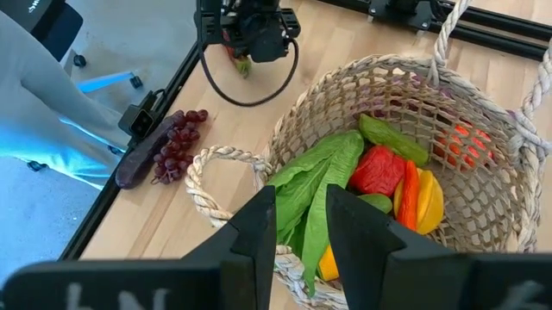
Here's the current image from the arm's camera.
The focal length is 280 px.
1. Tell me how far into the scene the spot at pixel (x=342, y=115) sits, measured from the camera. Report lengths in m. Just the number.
0.410
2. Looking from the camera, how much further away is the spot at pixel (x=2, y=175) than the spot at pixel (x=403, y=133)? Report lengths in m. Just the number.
0.907
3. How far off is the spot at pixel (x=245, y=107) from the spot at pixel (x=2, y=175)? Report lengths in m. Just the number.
1.529
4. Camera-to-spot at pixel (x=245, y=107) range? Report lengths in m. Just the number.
0.521
